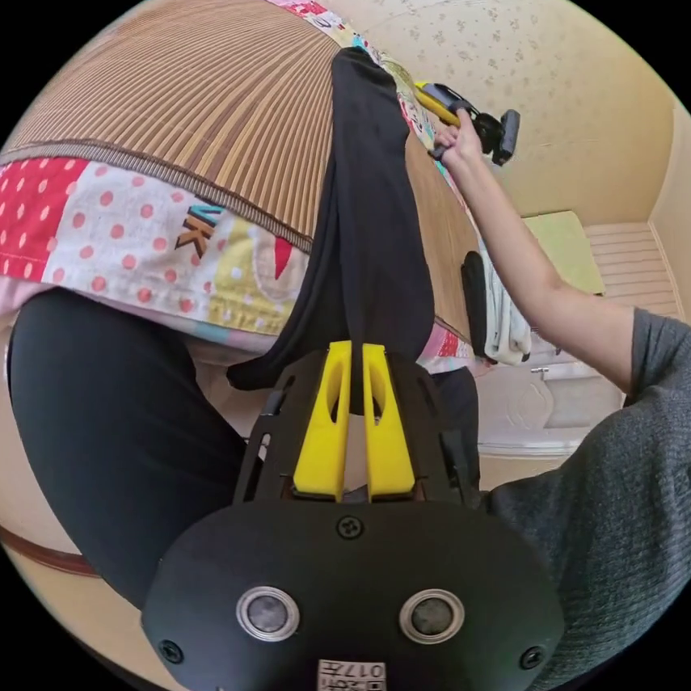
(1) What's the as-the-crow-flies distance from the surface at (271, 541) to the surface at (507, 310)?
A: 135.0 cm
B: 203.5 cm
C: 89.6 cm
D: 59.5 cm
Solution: C
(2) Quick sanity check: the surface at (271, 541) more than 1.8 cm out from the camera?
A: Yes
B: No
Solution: A
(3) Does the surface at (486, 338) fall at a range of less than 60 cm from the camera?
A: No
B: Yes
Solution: A
